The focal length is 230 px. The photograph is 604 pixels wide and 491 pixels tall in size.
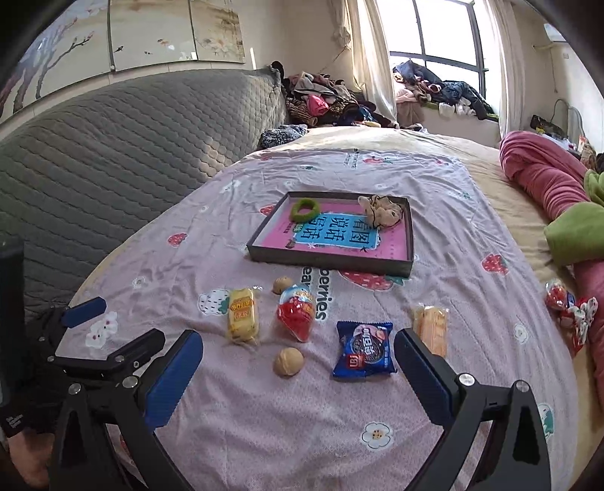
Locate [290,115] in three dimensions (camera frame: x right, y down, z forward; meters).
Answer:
(-0.074, -1.213, 1.615)

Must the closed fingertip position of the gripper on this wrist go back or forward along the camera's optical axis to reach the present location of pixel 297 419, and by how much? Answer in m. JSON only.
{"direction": "forward", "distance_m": 0.078}

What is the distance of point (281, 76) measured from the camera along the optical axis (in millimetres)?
1534

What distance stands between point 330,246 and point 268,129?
1.269 metres

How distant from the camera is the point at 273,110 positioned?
1.370 metres

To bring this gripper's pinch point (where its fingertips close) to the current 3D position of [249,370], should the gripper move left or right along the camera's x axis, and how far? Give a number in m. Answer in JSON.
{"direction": "left", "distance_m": 0.064}

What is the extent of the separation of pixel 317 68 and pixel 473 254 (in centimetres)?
271.5

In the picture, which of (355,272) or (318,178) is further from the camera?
(318,178)

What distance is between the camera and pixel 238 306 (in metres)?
0.324

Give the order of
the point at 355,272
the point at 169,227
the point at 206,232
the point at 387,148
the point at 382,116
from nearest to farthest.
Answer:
the point at 355,272
the point at 206,232
the point at 169,227
the point at 387,148
the point at 382,116

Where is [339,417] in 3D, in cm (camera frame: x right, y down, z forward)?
(4.1, 16.1, 20.4)

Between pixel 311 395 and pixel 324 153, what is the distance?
0.905 m

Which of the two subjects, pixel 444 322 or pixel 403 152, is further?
pixel 403 152

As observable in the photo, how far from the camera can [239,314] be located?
314mm

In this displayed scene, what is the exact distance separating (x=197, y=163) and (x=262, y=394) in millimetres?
961

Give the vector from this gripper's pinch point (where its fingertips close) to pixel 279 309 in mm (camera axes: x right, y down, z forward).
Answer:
(-27, 20, 155)

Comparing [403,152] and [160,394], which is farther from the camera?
[403,152]

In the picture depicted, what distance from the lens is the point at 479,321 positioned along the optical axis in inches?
9.92

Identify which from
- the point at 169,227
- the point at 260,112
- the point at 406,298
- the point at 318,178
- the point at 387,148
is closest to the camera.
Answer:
the point at 406,298

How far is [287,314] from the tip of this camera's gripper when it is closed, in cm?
15.0

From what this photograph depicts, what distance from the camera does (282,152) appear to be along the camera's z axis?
3.212 ft

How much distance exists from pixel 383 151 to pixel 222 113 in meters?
0.825

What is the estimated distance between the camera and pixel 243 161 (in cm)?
92.5

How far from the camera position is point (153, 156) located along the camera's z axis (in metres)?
0.668

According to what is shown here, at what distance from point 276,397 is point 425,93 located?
120.90 inches

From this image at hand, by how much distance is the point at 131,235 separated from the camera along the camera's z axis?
61.6cm

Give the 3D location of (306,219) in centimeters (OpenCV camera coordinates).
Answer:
(1.4, -10.0, 51.2)
